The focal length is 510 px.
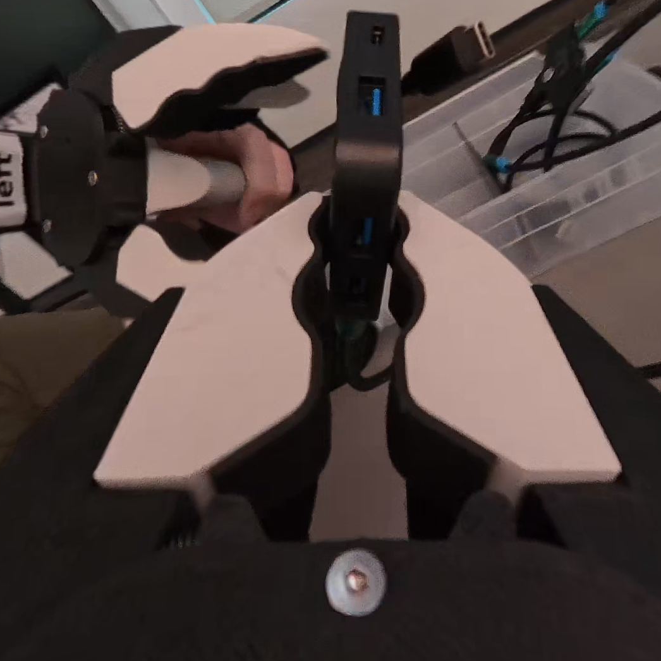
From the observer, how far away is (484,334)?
8.4 cm

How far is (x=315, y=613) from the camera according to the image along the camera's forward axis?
0.180 ft

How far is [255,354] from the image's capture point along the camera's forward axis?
8.4 cm

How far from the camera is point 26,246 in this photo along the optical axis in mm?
2500

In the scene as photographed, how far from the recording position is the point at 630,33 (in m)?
0.32

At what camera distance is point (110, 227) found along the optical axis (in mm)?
202

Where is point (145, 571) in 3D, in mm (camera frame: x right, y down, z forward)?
(-18, 23, 59)

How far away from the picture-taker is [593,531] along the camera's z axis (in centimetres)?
6.2

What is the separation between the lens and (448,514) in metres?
0.36

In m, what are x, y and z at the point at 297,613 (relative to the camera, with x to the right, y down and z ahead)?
(-0.003, 0.025, 0.055)

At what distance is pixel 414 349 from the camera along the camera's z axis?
8.3cm

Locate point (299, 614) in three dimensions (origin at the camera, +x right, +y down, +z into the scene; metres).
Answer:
(-0.002, 0.025, 0.055)
